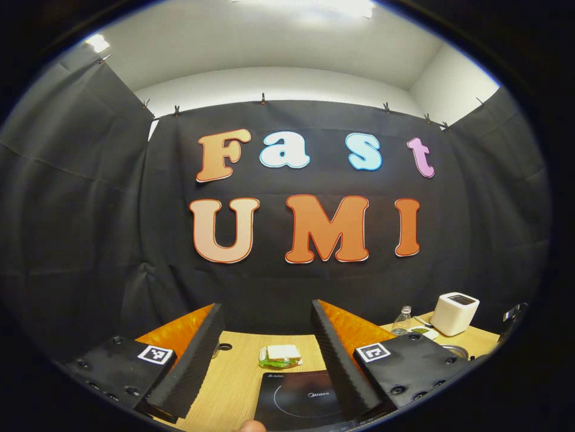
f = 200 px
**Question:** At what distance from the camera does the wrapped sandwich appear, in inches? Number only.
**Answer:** 17.8

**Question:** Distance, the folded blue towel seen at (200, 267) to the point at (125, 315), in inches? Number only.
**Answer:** folded blue towel not visible

